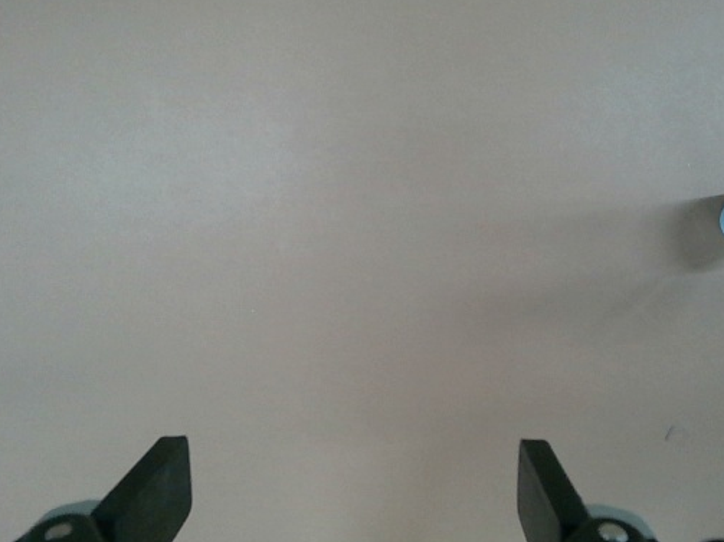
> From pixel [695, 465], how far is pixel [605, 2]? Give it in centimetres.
53.0 cm
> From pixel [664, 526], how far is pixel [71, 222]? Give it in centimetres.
76.7 cm
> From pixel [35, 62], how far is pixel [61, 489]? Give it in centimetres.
48.4 cm
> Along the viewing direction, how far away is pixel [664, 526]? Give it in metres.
0.646 m
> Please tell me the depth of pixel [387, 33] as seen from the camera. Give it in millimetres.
576 mm
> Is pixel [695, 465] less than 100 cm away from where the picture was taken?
yes
